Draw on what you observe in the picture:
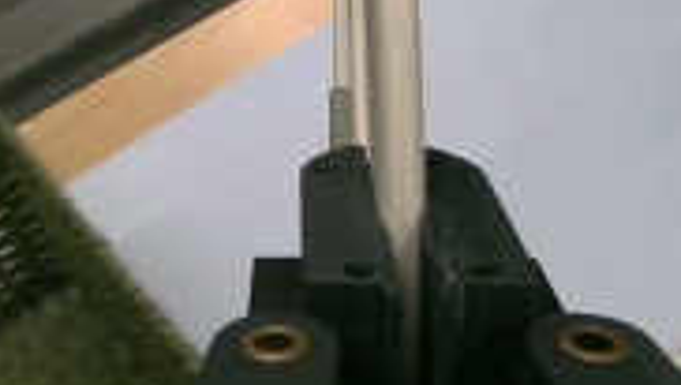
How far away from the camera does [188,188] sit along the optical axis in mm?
484

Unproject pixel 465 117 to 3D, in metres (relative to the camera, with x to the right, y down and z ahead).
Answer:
(0.077, -0.047, 0.511)

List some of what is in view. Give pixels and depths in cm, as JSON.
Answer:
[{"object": "bar", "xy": [391, 57], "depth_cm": 8.8}]

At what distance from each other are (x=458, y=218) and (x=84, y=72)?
4.993 feet

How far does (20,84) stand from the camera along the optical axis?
1498 millimetres

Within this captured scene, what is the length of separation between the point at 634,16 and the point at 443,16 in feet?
0.428

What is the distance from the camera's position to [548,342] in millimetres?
73

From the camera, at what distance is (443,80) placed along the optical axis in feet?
1.756

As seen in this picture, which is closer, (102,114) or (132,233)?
(132,233)

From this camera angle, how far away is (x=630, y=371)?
69mm

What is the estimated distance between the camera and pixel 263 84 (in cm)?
54.3

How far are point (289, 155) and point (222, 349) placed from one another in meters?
0.429

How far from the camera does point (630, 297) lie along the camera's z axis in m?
0.421

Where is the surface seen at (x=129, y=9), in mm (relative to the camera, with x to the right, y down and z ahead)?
(-436, -377, 1638)

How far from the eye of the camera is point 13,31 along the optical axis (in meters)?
1.610

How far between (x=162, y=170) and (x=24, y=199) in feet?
0.372

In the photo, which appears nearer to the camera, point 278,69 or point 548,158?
point 548,158

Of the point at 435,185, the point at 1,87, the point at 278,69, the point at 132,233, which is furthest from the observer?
the point at 1,87
